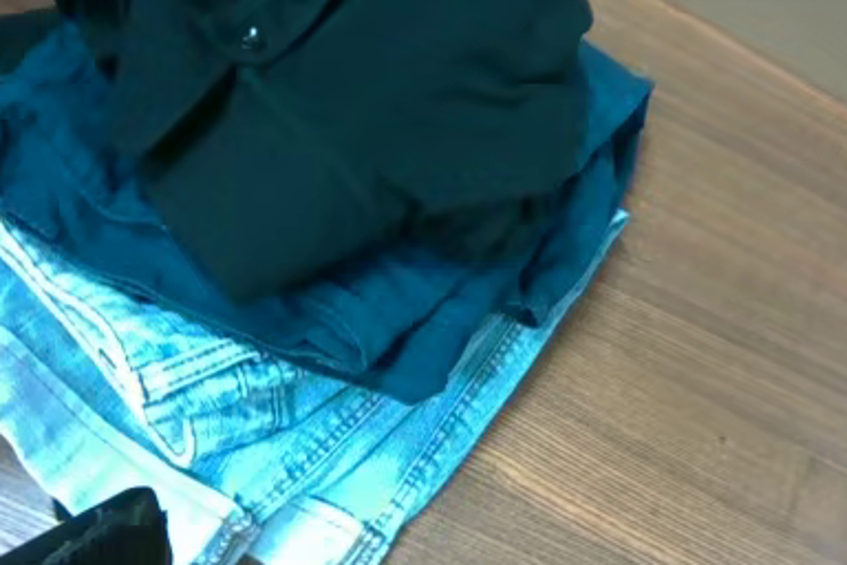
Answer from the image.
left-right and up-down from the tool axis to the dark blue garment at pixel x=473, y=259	2.0 centimetres left and 5.8 centimetres down.
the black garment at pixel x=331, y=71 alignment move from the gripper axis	7.6 centimetres left and 1.7 centimetres up.
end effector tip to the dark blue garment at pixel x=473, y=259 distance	21.5 centimetres.
